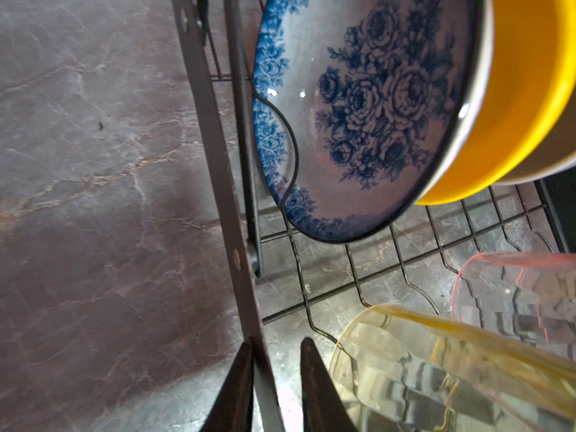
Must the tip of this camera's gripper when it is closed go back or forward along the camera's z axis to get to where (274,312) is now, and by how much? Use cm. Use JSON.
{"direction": "forward", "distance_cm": 5.3}

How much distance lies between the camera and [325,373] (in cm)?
7.1

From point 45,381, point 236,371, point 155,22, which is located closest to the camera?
point 236,371

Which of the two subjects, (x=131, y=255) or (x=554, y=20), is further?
(x=131, y=255)

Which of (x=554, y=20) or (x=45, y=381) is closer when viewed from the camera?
(x=554, y=20)

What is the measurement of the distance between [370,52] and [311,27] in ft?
0.100

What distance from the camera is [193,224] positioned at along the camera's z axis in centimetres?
14.1

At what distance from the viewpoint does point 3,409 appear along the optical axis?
0.100m

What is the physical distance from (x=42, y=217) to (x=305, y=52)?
15.4 centimetres

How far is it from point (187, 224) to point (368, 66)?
0.124m

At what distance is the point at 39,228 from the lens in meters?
0.116

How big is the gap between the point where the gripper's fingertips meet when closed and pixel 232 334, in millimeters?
52

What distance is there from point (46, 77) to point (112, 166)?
0.190 feet

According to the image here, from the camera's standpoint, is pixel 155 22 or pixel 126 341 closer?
pixel 126 341

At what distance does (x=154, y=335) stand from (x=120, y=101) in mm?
126

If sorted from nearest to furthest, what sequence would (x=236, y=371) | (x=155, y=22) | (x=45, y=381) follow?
(x=236, y=371) < (x=45, y=381) < (x=155, y=22)

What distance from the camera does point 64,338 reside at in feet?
0.366

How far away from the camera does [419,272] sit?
189mm

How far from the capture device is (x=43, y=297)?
112 mm

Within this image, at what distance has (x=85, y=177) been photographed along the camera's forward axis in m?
0.126

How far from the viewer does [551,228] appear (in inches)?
9.30

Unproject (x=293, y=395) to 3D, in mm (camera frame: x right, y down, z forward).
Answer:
(1, 46, 67)

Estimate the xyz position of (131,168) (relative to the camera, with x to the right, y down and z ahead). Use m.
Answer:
(-0.089, -0.025, 0.135)

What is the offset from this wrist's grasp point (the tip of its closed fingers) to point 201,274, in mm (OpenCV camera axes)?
(-45, -19, 43)

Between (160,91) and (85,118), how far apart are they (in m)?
0.044

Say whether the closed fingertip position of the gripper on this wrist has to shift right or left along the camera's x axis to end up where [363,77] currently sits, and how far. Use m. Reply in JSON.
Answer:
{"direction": "right", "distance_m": 0.038}

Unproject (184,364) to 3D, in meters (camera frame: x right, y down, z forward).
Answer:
(-0.055, 0.074, 0.127)
